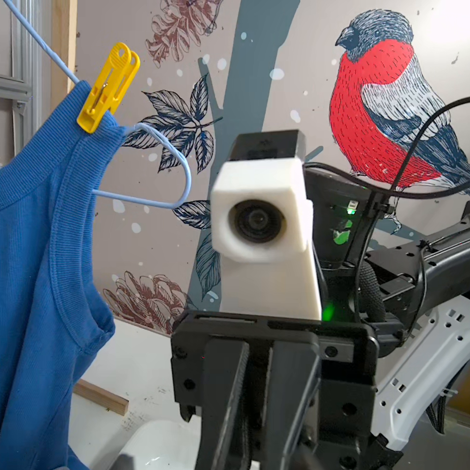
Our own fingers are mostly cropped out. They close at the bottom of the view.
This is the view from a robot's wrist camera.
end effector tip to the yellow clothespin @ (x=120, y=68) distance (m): 0.22
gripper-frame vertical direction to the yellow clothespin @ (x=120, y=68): up
